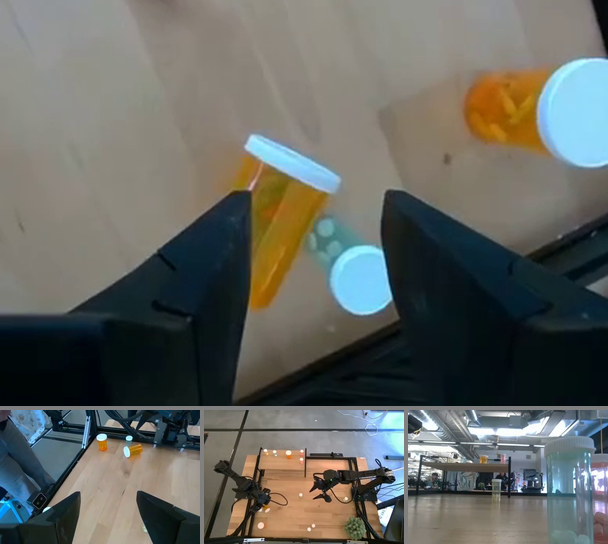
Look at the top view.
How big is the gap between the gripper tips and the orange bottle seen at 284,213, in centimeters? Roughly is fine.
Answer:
About 10 cm.
